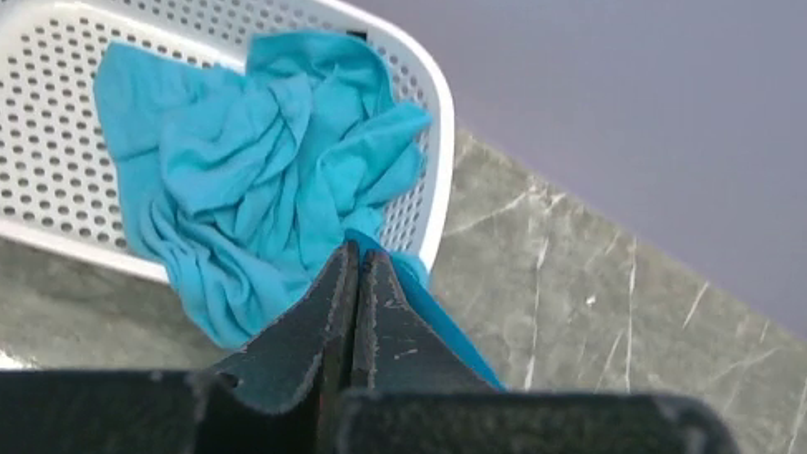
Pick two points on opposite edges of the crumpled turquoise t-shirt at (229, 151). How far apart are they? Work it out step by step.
True size ≈ 22.0 cm
Edge pixels: (126, 238), (362, 42)
Size in the image = √((362 - 126)² + (238 - 42)²) = 307 px
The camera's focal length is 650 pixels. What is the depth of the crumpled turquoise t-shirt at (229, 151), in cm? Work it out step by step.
Distance from the camera = focal length · true size / size in the image = 650 · 22.0 / 307 = 46.6 cm
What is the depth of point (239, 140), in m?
0.438
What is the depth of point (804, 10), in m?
0.408
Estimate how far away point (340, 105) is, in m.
0.495
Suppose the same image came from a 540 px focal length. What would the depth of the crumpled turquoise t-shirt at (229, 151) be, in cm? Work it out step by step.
Distance from the camera = focal length · true size / size in the image = 540 · 22.0 / 307 = 38.7 cm
